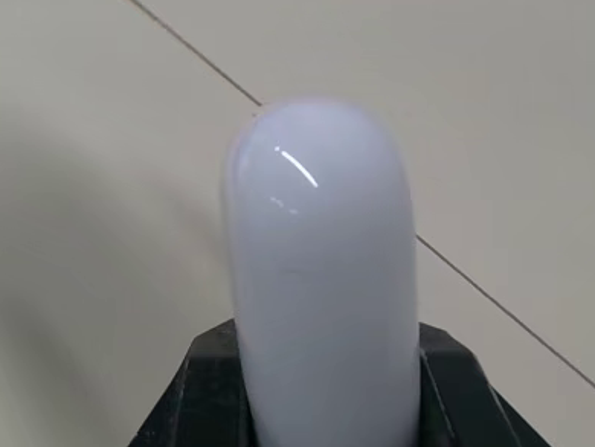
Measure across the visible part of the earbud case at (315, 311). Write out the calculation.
Actual span ≈ 2.1 cm
Opposite edges: (235, 320), (415, 302)
Span in the image = √((415 − 235)² + (320 − 302)²) = 181 px
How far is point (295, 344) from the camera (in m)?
0.065
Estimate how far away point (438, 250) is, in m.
0.247
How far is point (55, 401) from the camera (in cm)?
20.1
